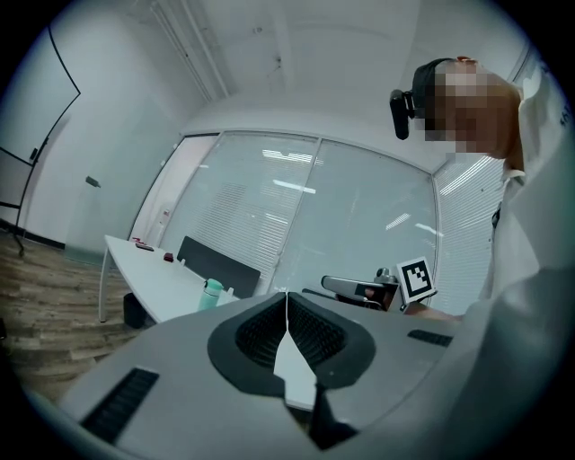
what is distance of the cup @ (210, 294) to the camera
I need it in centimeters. Estimated at 42.4 centimeters.
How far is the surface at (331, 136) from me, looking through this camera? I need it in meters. Its depth is about 1.231 meters.
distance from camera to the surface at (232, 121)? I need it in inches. 61.8 inches, roughly.
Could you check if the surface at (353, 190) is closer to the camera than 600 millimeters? no
